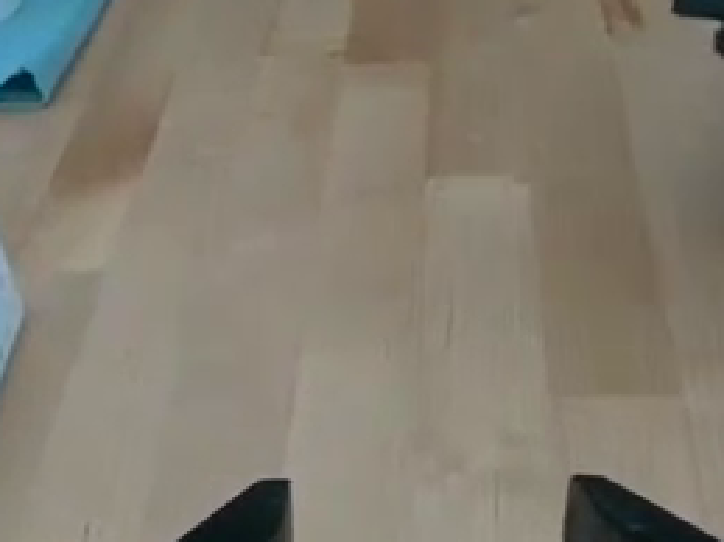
Which one is farther, camera-wise: pixel column 473, row 82 or pixel column 459, row 286?
Pixel column 473, row 82.
Which one is farther, camera-wise: pixel column 471, row 529 or pixel column 526, row 291?
Pixel column 526, row 291.
Check whether the distance from the camera to pixel column 448, row 372 exceeds 20 centimeters.
Yes.
What is the distance between the camera and pixel column 9, row 345?
36.1 centimeters.
Can you tell how far pixel column 635, row 236 is from the camera?
38.6 centimeters.
Next, the distance between pixel column 459, row 286 and pixel column 448, row 372.
4.7 centimeters.
